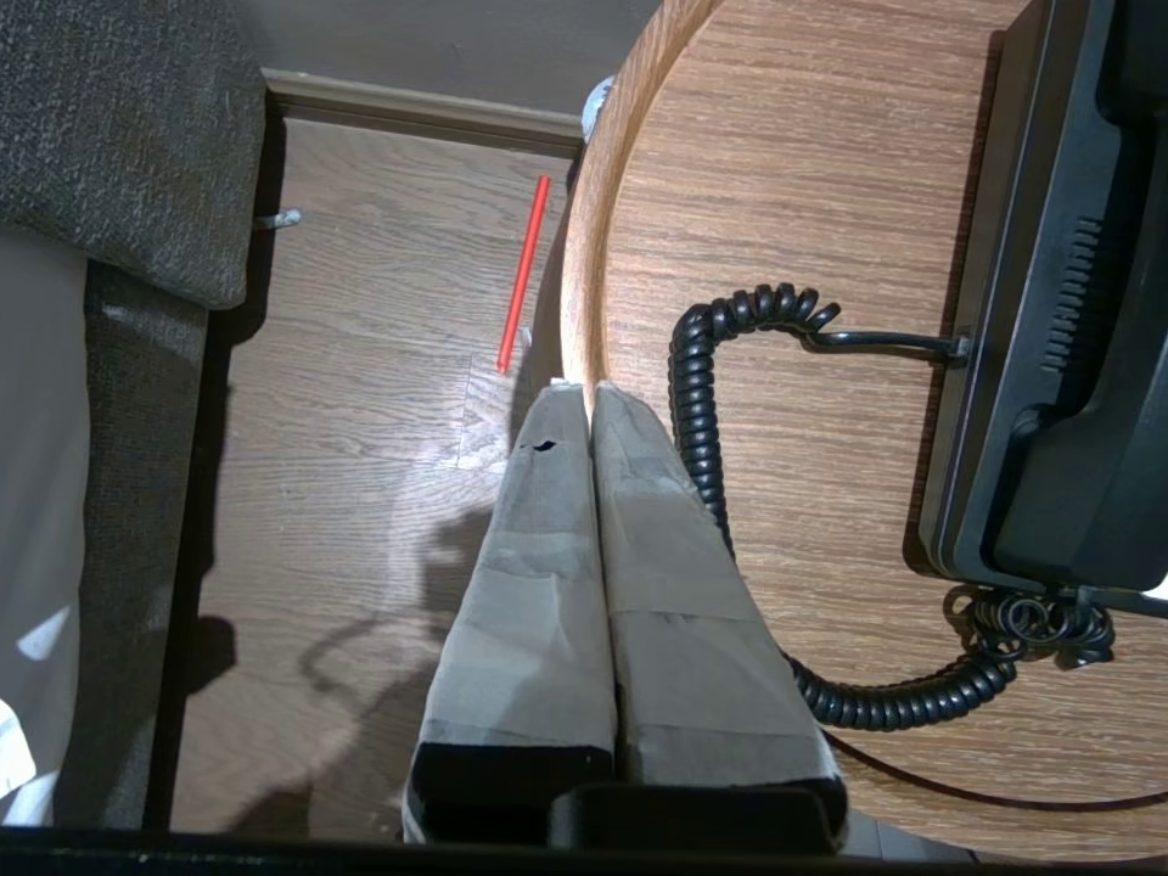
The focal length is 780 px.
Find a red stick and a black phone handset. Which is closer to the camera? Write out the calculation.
Red stick: at (540, 196), depth ≈ 91.7 cm
Black phone handset: at (1124, 275), depth ≈ 24.5 cm
Depths: 24.5 < 91.7
Answer: black phone handset
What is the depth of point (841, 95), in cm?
29.7
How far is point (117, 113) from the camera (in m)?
0.472
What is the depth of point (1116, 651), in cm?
29.5
